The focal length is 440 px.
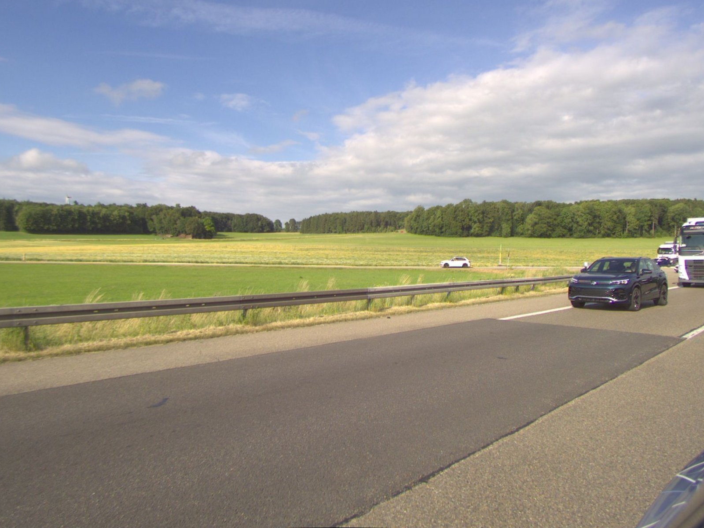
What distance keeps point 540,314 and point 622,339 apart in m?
3.87

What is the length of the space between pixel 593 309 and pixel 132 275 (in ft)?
174

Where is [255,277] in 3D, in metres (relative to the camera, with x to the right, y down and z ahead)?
(-11.21, 1.53, 50.32)

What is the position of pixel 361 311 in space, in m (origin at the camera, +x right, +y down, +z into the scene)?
(0.23, 1.23, 11.86)

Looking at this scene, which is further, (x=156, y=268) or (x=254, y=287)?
(x=156, y=268)

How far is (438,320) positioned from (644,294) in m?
7.34

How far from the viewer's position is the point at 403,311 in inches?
497

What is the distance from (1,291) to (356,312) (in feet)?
117

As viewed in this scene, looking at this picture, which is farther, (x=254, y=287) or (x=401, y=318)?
(x=254, y=287)

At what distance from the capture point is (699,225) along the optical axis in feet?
80.8

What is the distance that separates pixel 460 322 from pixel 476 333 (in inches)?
69.9

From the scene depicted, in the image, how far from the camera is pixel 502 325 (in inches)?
406

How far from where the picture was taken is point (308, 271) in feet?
204

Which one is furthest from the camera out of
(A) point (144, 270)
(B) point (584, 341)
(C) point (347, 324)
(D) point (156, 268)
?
(D) point (156, 268)

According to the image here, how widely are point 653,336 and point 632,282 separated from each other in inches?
206

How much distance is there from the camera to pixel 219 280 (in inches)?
1813

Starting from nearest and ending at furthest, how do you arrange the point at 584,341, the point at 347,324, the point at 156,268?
the point at 584,341
the point at 347,324
the point at 156,268

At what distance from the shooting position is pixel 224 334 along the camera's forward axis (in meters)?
8.78

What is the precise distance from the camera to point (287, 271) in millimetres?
62762

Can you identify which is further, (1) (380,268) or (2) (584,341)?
(1) (380,268)

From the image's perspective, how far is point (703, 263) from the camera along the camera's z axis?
24363mm

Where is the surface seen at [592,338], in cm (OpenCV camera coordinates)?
(451, 134, 834)

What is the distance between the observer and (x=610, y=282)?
44.1ft
